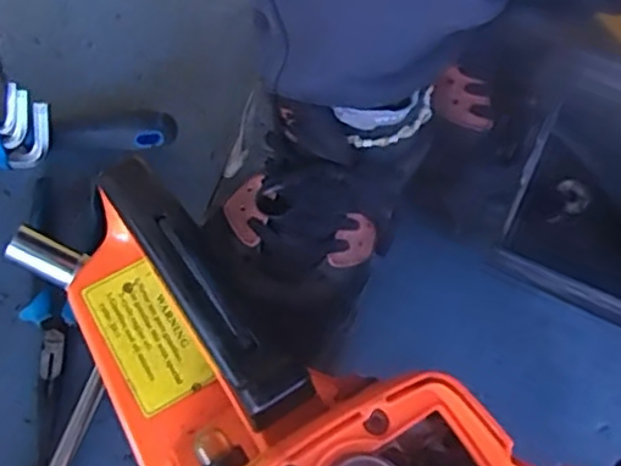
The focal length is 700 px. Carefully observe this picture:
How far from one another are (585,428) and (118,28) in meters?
0.442

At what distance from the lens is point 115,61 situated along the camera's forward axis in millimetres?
534

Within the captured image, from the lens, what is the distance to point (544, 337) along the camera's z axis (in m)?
0.495

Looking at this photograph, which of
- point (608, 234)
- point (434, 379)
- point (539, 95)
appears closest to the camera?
point (434, 379)

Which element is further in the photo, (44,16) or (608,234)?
(44,16)

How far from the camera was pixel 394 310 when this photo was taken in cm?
47.9

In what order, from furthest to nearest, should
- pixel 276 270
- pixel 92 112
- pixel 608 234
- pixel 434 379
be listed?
pixel 92 112
pixel 276 270
pixel 608 234
pixel 434 379

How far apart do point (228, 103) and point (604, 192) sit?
0.955 feet

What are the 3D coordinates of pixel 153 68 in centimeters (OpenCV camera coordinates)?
(-12.4, -12.9, 53.5)

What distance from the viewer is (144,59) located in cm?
53.8

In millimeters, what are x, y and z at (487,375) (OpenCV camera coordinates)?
(112, 91, 474)

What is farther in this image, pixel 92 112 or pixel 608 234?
pixel 92 112

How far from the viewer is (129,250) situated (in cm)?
38.4

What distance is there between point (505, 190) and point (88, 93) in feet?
1.013

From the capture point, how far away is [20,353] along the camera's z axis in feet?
1.480

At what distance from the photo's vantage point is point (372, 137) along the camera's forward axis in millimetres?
400

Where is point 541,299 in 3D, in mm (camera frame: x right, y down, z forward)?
(155, 44, 504)

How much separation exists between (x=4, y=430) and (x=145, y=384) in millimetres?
134

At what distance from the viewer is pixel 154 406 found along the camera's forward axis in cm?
35.9

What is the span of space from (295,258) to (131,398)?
0.404ft

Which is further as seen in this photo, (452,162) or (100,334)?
(452,162)

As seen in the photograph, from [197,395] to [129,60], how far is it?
292mm

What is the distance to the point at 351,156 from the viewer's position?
0.412 meters
